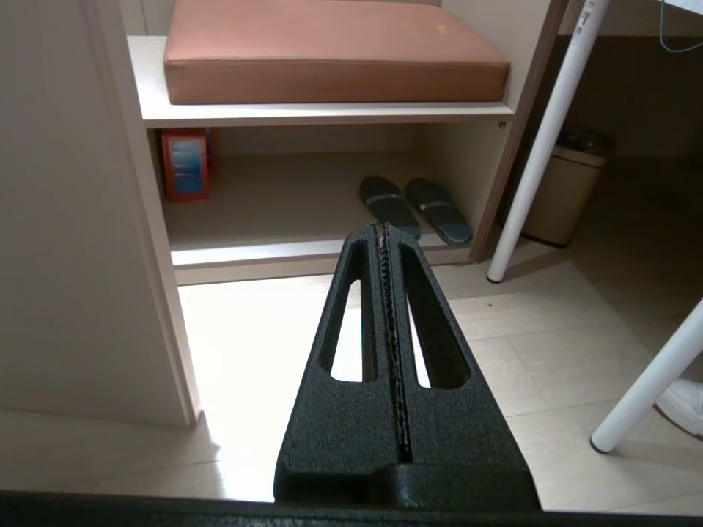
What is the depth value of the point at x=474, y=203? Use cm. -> 123.0
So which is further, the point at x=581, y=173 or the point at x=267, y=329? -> point at x=581, y=173
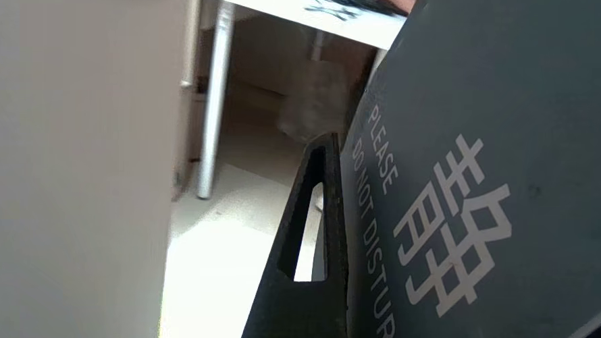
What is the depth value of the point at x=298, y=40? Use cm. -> 225.4
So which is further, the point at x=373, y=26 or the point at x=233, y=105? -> point at x=233, y=105
